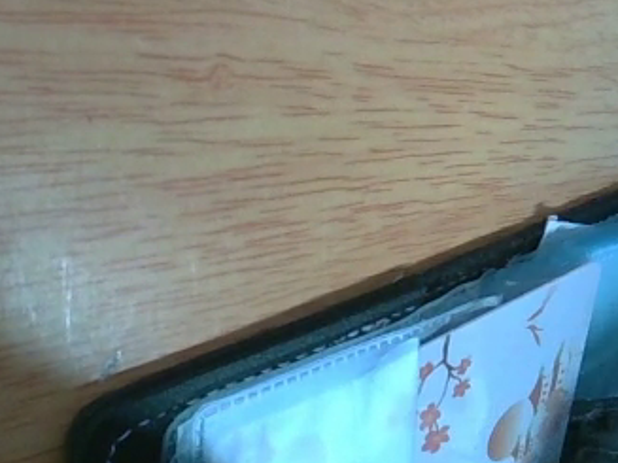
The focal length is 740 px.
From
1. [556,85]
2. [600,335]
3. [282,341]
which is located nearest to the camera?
[282,341]

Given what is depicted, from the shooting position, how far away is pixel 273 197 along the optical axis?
0.291ft

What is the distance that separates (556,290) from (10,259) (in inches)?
3.67

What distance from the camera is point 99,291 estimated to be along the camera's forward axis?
75mm

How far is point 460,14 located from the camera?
10.2 centimetres

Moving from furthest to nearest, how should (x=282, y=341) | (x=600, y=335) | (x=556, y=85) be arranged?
(x=600, y=335), (x=556, y=85), (x=282, y=341)

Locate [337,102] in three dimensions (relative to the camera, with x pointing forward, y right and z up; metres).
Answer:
(0.091, 0.003, 0.015)

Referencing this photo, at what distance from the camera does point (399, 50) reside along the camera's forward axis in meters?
0.10

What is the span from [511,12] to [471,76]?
0.035 feet

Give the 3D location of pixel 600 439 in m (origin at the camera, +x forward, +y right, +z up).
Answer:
(0.154, 0.057, -0.042)

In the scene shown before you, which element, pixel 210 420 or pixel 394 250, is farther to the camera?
pixel 394 250

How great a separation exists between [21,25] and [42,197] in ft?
0.05

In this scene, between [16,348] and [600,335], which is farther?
[600,335]

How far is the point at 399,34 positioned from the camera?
3.75 inches

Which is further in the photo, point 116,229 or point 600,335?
point 600,335

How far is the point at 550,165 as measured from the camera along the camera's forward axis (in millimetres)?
134

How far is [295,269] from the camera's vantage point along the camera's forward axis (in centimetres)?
9.6

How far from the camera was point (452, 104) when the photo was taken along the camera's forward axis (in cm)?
10.8

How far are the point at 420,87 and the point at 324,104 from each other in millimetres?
18

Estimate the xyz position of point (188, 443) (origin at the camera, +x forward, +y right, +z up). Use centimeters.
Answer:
(8.4, -1.4, -2.5)

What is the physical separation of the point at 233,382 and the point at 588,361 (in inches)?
3.45

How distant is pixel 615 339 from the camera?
15.5cm
